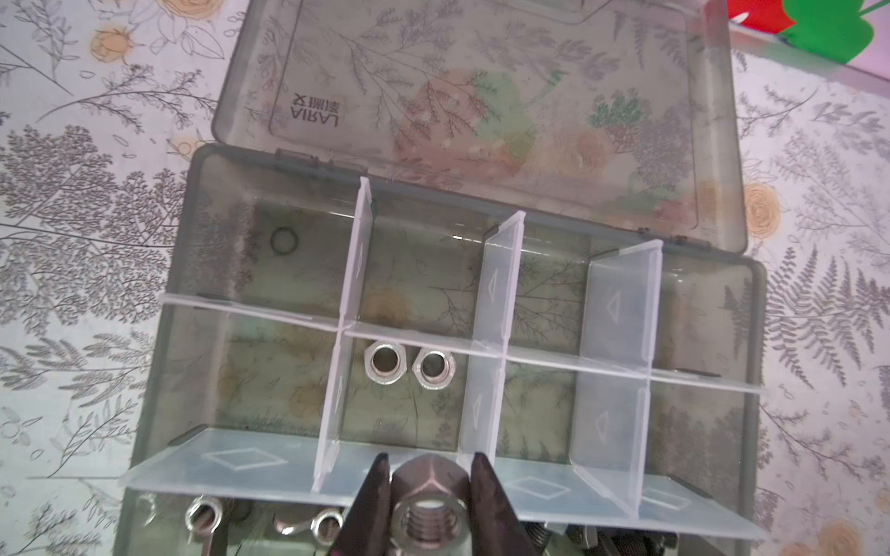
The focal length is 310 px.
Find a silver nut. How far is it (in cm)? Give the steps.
Pixel: (434, 367)
Edge pixels: (412, 365), (454, 373)
Size in pixels = √((454 − 412)² + (373 − 365)²) = 43 px
Actual size ≈ 2.4 cm
Distance = focal length × actual size / size in pixels = 310 × 2.4 / 43 = 17.3 cm
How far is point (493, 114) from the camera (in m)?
0.207
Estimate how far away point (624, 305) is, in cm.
16.8
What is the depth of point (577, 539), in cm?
17.9
